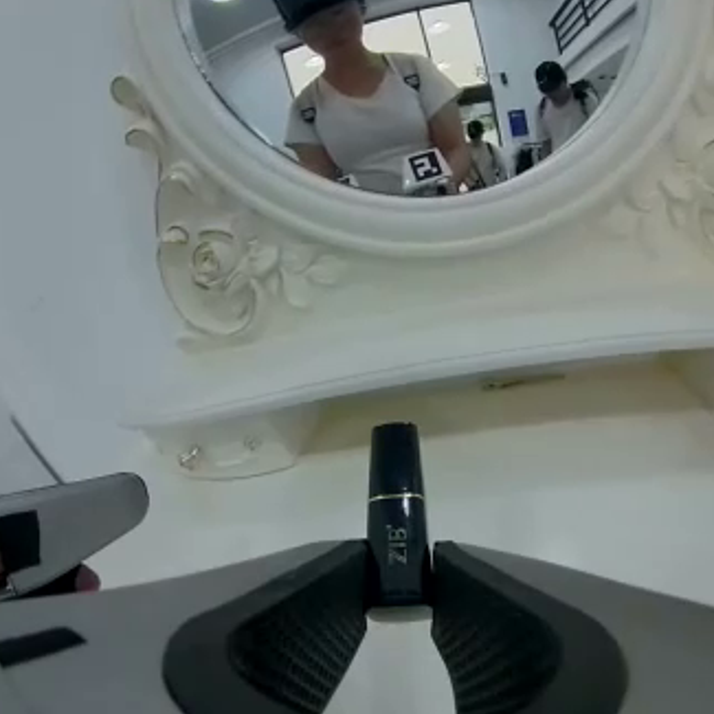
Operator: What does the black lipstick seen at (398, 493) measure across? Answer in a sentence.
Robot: From the image, the width of the black lipstick seen at (398, 493) is estimated at 0.021 m.
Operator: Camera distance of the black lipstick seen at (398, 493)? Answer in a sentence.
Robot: Relative to the camera, the black lipstick seen at (398, 493) sits at a depth of 0.121 m.
